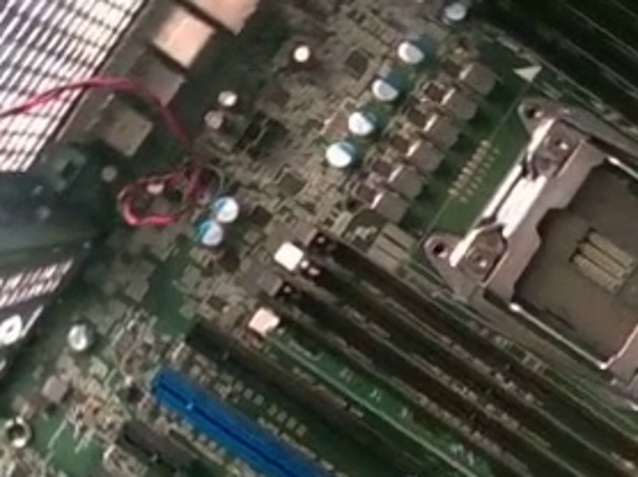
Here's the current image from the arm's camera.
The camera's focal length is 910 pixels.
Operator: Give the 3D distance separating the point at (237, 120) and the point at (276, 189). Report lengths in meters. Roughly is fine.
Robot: 0.03
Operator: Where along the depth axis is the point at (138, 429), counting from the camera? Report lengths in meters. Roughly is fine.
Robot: 0.31
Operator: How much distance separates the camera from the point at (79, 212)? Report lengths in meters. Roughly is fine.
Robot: 0.31
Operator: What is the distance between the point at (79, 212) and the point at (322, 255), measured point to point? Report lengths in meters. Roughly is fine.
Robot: 0.08
